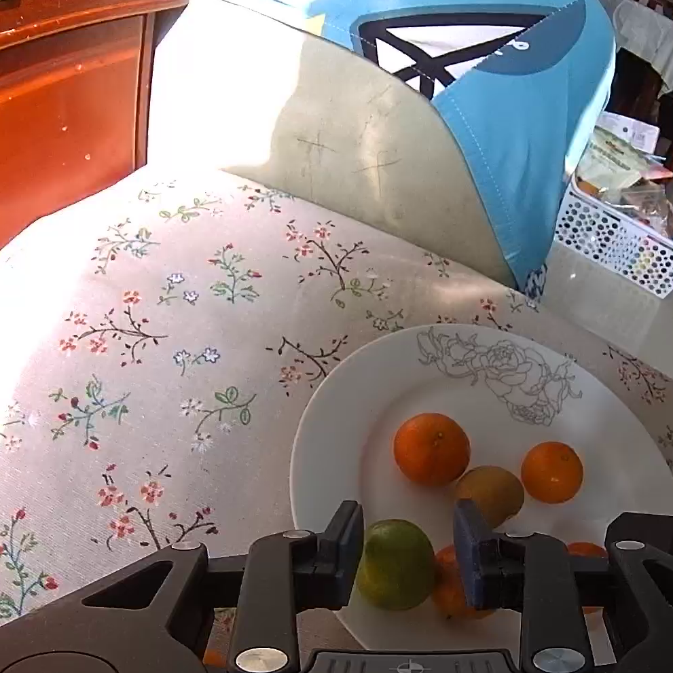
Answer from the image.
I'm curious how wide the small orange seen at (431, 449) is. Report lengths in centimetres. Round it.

3 centimetres

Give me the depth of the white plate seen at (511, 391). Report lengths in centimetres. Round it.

27 centimetres

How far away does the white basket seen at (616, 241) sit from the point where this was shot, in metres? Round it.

1.10 metres

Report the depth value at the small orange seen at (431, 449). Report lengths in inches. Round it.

8 inches

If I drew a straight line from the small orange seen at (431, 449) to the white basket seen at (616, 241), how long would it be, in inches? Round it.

43 inches

